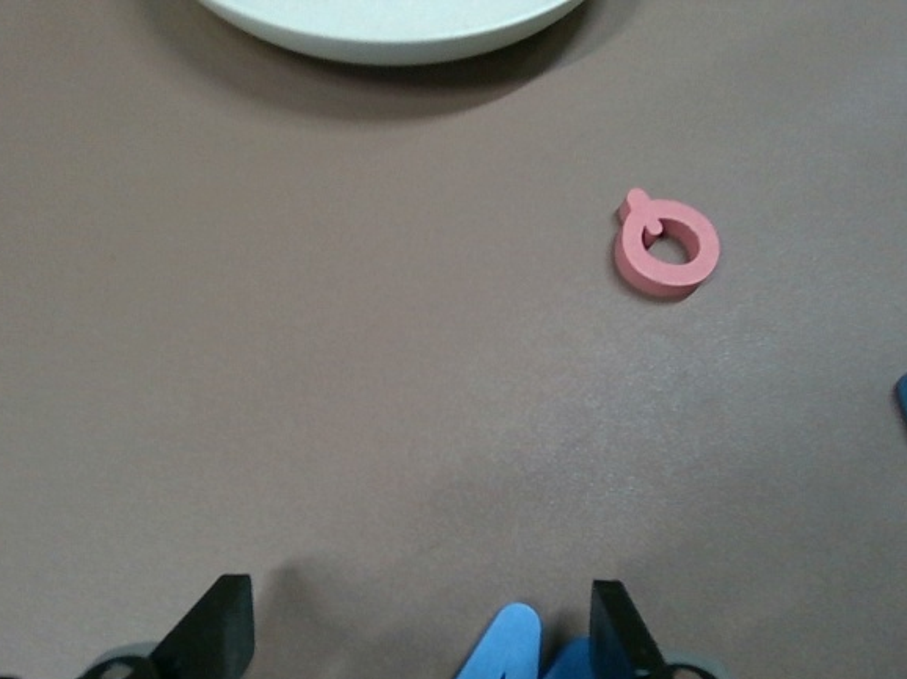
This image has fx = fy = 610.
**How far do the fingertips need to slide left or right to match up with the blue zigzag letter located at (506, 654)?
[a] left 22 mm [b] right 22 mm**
b

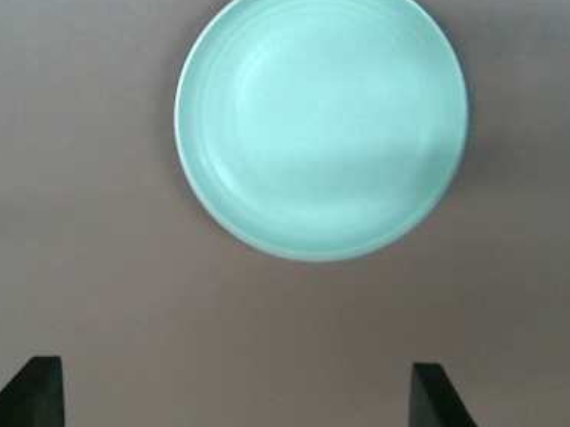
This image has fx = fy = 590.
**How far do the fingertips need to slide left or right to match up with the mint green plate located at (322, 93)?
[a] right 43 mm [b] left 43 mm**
a

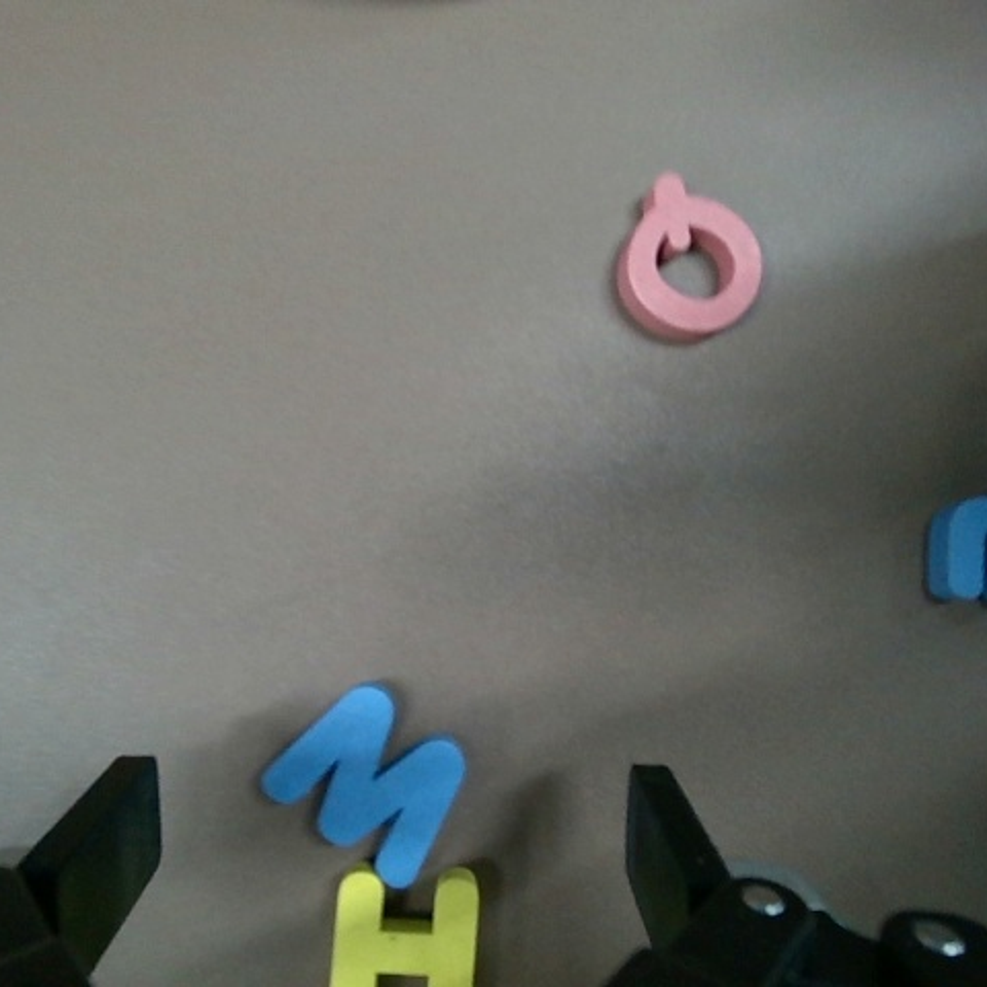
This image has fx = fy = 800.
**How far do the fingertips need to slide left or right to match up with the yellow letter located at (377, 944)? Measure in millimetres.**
left 3 mm

